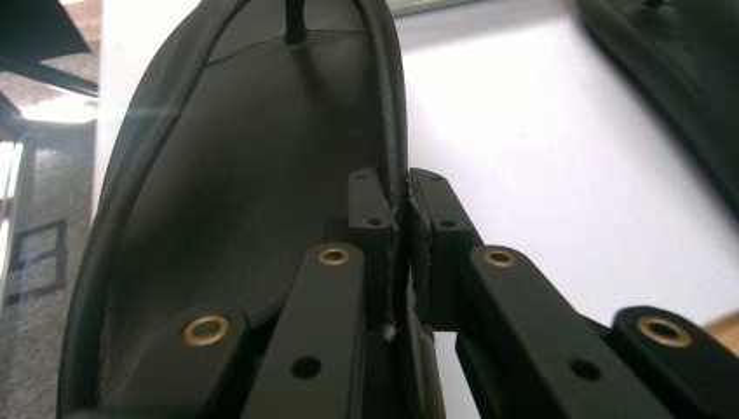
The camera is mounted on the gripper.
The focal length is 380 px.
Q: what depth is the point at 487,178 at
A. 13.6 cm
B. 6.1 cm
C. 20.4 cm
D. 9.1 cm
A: C. 20.4 cm
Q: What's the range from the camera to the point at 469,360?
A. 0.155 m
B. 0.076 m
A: B. 0.076 m
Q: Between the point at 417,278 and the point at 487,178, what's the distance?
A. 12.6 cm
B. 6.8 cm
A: A. 12.6 cm
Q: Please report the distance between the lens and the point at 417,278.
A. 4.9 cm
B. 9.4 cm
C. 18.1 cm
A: B. 9.4 cm
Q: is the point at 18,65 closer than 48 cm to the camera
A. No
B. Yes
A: A. No
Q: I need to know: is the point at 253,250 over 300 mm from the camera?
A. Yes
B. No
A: B. No
